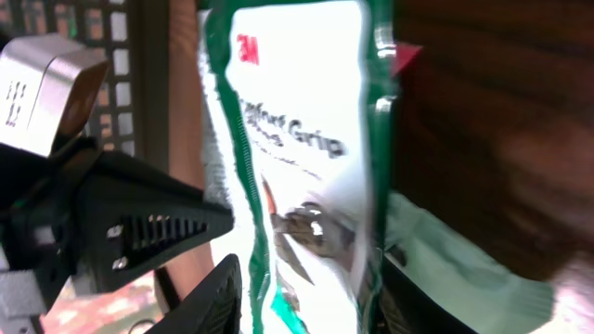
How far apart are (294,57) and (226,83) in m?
0.04

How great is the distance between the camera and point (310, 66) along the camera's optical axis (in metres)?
0.09

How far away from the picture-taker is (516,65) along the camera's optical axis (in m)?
0.09

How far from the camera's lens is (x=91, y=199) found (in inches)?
5.46

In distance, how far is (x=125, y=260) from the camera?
15.8 centimetres

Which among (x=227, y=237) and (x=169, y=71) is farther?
(x=169, y=71)

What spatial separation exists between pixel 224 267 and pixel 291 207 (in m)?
0.04

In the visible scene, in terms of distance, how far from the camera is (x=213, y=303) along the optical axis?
0.203ft

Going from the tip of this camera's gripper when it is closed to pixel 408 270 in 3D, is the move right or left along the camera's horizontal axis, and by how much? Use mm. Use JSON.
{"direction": "right", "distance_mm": 44}

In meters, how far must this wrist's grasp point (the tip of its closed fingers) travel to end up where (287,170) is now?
0.04

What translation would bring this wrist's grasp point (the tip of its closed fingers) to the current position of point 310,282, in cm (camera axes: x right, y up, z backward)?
(0.6, -0.7, -1.3)

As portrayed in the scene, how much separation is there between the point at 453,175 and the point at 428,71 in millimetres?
38

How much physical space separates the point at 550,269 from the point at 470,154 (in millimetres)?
40

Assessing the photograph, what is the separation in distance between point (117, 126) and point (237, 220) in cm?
27.5

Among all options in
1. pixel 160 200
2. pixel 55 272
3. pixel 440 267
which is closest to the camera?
pixel 440 267

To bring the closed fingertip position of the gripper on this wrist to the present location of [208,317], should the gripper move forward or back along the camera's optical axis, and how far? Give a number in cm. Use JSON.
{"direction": "back", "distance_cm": 3.7}

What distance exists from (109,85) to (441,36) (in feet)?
1.12

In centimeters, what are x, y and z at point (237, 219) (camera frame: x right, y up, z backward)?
(-3.0, -2.8, -15.8)

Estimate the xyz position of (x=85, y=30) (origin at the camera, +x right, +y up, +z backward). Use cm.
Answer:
(-20.5, 13.4, -29.4)

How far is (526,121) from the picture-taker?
0.283ft

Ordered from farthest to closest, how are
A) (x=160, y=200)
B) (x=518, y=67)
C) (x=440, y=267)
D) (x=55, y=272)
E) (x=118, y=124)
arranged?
1. (x=118, y=124)
2. (x=160, y=200)
3. (x=55, y=272)
4. (x=440, y=267)
5. (x=518, y=67)

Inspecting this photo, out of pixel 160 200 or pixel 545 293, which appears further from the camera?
pixel 160 200

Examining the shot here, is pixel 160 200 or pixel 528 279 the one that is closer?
pixel 528 279

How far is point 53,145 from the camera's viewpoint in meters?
0.12

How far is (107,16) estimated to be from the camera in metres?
0.30

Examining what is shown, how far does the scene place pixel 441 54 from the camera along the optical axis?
0.338 ft

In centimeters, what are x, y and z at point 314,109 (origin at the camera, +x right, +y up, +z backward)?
(0.6, 1.7, -9.3)
